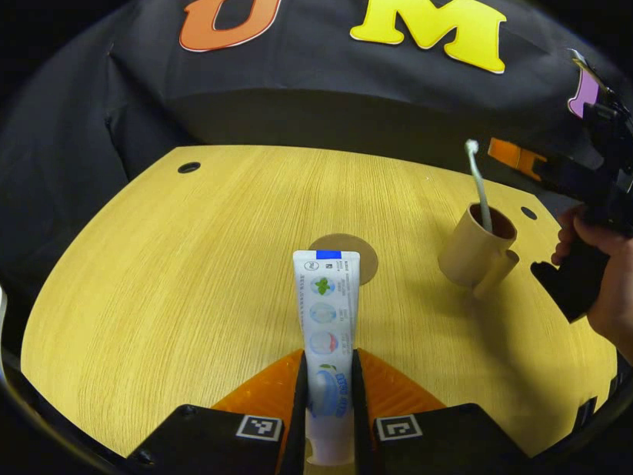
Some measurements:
**Question:** For the wooden desktop @ (174, 280) and the white toothpaste tube @ (324, 296), whose distance to the camera is larger? Answer in a sentence.
**Answer:** Between the wooden desktop @ (174, 280) and the white toothpaste tube @ (324, 296), the object deeper in the scene is the wooden desktop.

**Question:** What's the depth of the beige cup @ (476, 253) in this frame? Answer in a sentence.
**Answer:** From where the picture was taken, the beige cup @ (476, 253) is about 9.6 inches away.

**Question:** Is the point at (270, 174) or is the point at (275, 148) the farther one from the camera? Answer in a sentence.
**Answer:** Checking the point at (270, 174) against the point at (275, 148), the farther from the camera turns out to be the point at (275, 148).

